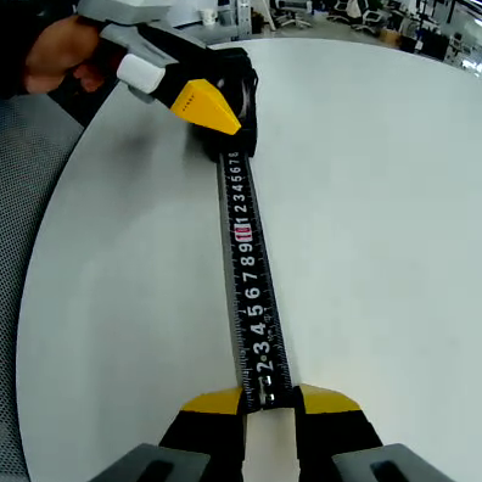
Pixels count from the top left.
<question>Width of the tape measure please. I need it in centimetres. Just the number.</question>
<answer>2.2</answer>
